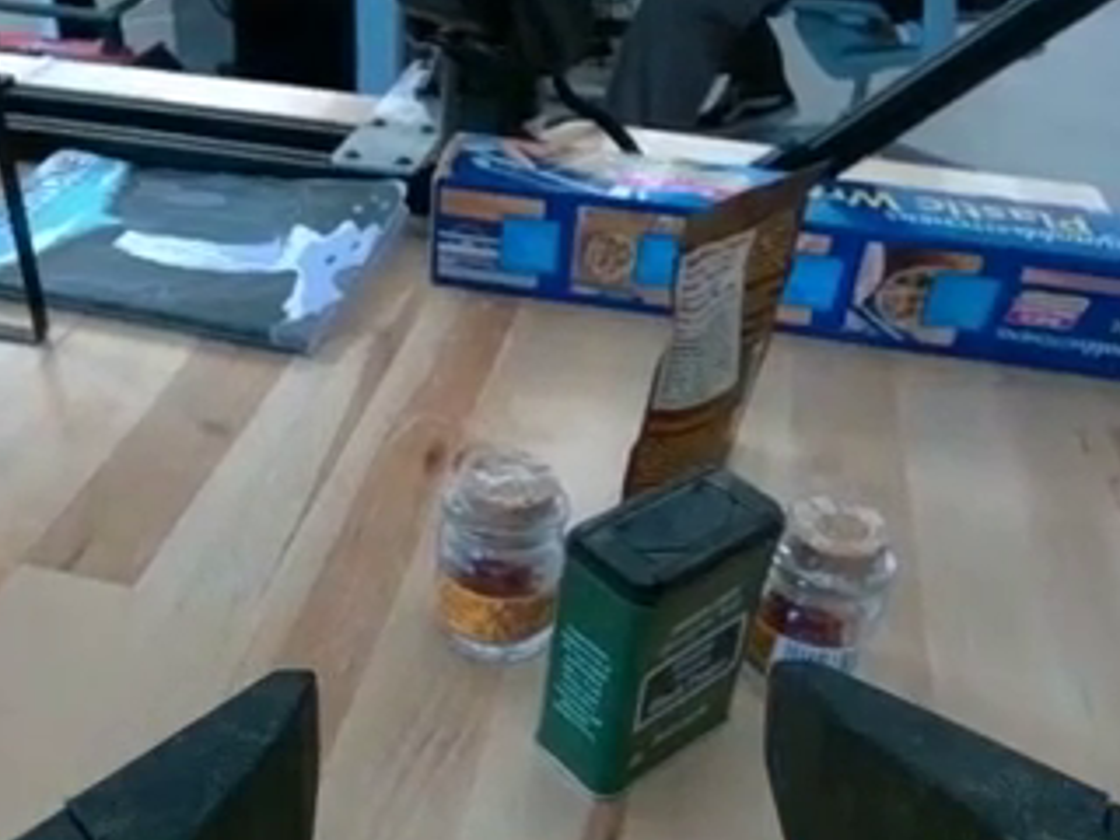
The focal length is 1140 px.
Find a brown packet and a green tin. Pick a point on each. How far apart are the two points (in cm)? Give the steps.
Brown packet: at (736, 243), depth ≈ 38.3 cm
Green tin: at (673, 554), depth ≈ 28.7 cm
Offset across the image ≈ 11.1 cm
Depth offset = 38.3 - 28.7 = 9.6 cm
Total distance = √(offset across the image² + depth offset²) = √(11.1² + 9.6²) = 14.7 cm
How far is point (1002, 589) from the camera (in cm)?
40.5
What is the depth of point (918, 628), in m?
0.387
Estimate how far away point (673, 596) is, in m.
0.285
